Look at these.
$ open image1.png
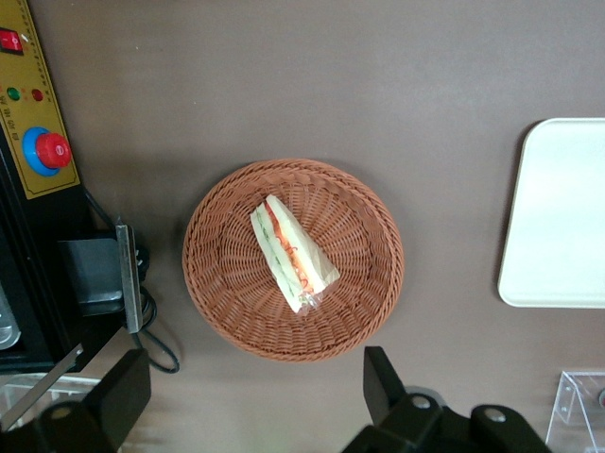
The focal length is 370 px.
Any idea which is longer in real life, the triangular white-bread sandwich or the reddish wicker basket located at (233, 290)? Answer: the reddish wicker basket
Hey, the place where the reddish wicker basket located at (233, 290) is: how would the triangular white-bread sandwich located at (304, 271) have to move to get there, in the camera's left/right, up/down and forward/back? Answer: 4.1 in left, 1.6 in down, 4.9 in forward
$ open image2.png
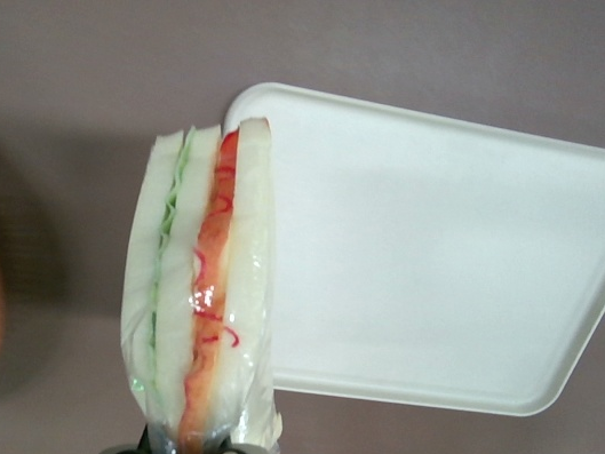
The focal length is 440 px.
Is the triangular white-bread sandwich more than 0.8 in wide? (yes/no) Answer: yes
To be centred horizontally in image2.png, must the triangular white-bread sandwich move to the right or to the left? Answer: right
